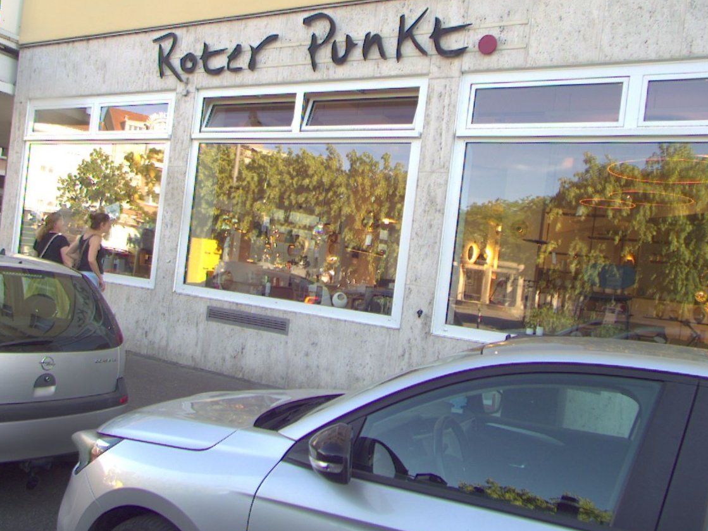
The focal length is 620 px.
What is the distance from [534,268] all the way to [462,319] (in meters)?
4.51

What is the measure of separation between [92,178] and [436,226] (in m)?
7.30

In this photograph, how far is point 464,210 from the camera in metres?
6.77

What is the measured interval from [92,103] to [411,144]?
527 cm

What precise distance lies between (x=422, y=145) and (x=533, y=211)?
540 centimetres

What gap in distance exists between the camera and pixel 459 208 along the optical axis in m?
6.43

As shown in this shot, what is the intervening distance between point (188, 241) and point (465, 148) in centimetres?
381

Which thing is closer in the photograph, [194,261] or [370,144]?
[370,144]

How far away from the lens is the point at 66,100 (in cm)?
943

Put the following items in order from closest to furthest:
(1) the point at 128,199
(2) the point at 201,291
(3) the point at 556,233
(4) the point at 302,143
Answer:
(4) the point at 302,143 → (2) the point at 201,291 → (1) the point at 128,199 → (3) the point at 556,233

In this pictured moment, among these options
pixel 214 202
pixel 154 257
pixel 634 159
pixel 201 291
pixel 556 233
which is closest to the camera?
pixel 634 159

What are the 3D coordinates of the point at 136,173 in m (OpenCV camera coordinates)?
(-5.38, -2.19, 15.19)

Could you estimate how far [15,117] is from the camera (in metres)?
9.96

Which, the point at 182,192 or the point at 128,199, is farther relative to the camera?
the point at 128,199

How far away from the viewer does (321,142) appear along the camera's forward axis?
7249 mm

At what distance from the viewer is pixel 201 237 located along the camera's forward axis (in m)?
8.44

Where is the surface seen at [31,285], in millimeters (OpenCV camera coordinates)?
(-1953, 116, 3676)

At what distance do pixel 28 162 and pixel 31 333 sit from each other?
24.4 ft

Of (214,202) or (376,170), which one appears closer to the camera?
(214,202)

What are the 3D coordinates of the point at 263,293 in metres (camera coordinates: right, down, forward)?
(-1.36, 0.41, 9.25)

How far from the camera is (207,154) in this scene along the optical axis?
8415 millimetres

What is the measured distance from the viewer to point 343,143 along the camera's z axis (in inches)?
281

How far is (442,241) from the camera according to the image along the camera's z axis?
6462mm
